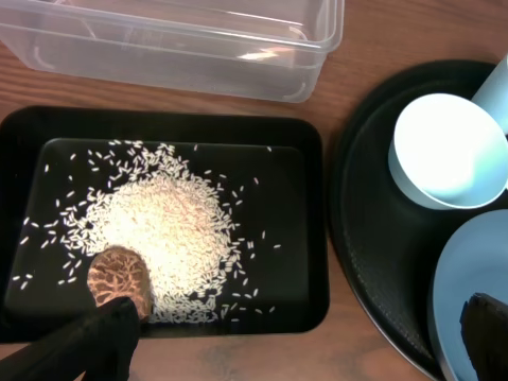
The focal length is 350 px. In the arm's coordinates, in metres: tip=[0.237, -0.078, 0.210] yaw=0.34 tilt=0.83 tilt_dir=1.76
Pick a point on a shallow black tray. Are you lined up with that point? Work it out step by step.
Shallow black tray: pixel (391, 234)
Spot straight below the gripper: (258, 317)
Gap right in the image ~ 0.125 m
Gap up in the image ~ 0.079 m
Image right, in the arm's axes = (cos(yaw), sin(yaw)) = (cos(0.34), sin(0.34)) = (0.943, 0.333)
Image up, in the arm's axes = (-sin(yaw), cos(yaw)) = (-0.333, 0.943)
Move = gap right * image right + gap up * image up = 0.125 * (0.943, 0.333) + 0.079 * (-0.333, 0.943) = (0.092, 0.116) m
Target = tip + move = (0.237, -0.078) + (0.092, 0.116) = (0.329, 0.038) m
Length of the move = sqrt(0.092**2 + 0.116**2) = 0.148 m
Lined up (within 0.02 m)? 0.148 >= 0.02, so no
